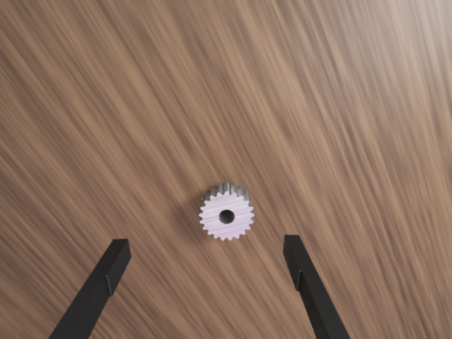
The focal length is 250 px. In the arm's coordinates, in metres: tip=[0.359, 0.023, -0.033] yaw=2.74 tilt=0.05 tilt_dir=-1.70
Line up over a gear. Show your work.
Gear: at (226, 219)
Spot straight below the gripper: (211, 207)
Gap right in the picture ≈ 0.013 m
Gap up in the picture ≈ -0.015 m
Picture right, in the arm's axes = (cos(yaw), sin(yaw)) = (cos(2.74), sin(2.74)) = (-0.920, 0.391)
Picture up, in the arm's axes = (-sin(yaw), cos(yaw)) = (-0.391, -0.920)
Move = gap right × picture right + gap up × picture up = 0.013 × (-0.920, 0.391) + (-0.015) × (-0.391, -0.920) = (-0.006, 0.019) m
Goal = tip + move = (0.359, 0.023) + (-0.006, 0.019) = (0.353, 0.042) m
Length of the move = √((-0.006)² + 0.019²) = 0.01992 m
Lined up already (within 0.02 m)? 0.01992 < 0.02, so yes
